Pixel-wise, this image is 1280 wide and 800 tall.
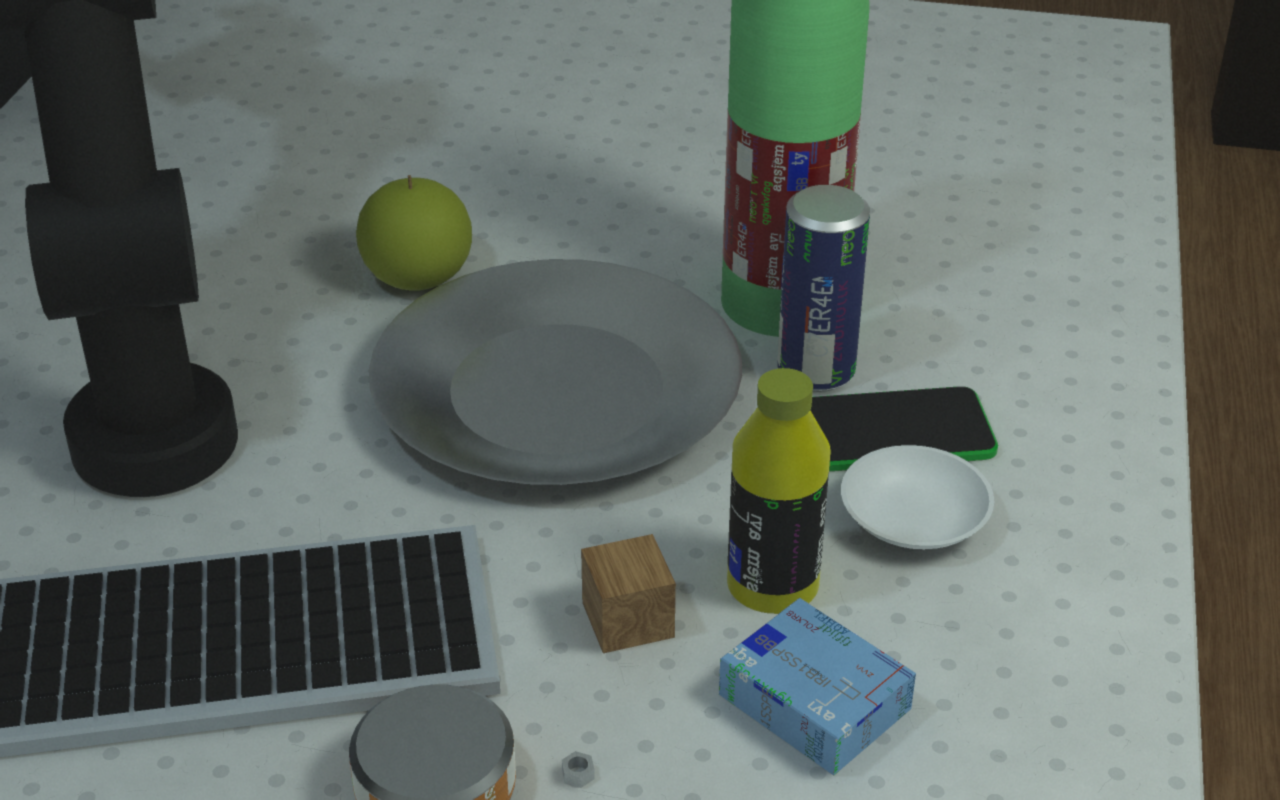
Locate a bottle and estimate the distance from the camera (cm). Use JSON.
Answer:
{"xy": [778, 497], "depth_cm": 103.3}

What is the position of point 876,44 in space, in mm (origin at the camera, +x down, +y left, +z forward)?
(-312, -207, 1644)

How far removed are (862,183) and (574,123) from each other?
245mm

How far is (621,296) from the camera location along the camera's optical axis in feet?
4.32

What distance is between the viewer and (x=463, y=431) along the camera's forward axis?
3.972 ft

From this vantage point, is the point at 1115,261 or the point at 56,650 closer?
the point at 56,650

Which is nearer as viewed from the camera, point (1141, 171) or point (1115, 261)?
point (1115, 261)

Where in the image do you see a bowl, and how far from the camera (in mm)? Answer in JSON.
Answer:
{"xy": [917, 496], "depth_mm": 1164}

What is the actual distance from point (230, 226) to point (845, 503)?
55.0 cm

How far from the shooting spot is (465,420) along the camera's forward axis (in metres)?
1.22

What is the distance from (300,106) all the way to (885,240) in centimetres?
50.7

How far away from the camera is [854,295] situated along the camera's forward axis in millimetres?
1210

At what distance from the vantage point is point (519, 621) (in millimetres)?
1084

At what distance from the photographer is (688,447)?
1.17 metres

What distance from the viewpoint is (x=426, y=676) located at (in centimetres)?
103.0

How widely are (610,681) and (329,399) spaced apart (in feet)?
1.04

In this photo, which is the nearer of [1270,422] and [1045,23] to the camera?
[1045,23]

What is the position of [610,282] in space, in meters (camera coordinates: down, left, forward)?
(-0.083, 0.021, 1.323)

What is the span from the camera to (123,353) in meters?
1.12
